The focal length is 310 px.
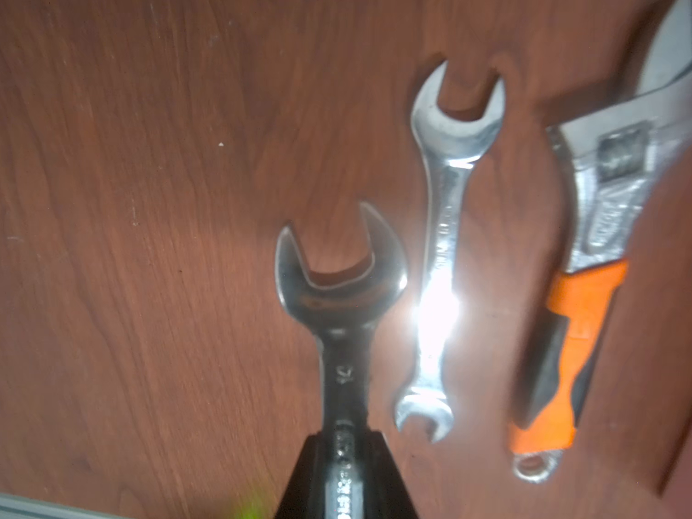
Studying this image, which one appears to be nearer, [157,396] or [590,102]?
[590,102]

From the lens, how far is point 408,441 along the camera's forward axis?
0.610 ft

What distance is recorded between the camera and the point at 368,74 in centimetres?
12.5

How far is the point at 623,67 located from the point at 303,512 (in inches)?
6.56

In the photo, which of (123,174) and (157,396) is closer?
(123,174)

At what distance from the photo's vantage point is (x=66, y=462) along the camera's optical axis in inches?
9.47

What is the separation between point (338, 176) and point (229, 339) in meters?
0.11

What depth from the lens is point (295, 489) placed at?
6.8 cm

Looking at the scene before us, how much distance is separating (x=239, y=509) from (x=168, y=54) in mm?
274

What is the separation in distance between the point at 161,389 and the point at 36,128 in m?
0.15

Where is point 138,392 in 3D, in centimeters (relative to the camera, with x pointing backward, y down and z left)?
(-20.2, 8.2, 13.6)

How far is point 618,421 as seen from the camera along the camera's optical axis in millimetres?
162

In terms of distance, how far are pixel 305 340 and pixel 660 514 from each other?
0.23 m

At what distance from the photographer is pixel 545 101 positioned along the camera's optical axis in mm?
120

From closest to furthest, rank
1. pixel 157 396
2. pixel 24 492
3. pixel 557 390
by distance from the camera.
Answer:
pixel 557 390 < pixel 157 396 < pixel 24 492

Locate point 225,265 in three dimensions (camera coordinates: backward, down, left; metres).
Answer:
(-0.162, 0.003, 0.063)

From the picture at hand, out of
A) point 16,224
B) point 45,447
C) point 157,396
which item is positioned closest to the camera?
point 16,224

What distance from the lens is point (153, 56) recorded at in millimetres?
134

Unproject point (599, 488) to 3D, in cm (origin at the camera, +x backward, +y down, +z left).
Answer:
(-17.8, 12.5, -14.8)

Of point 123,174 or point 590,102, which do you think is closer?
point 590,102

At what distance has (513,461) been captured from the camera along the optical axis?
0.17 meters

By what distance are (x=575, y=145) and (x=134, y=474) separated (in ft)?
1.10

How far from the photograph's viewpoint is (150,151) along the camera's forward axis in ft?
0.48
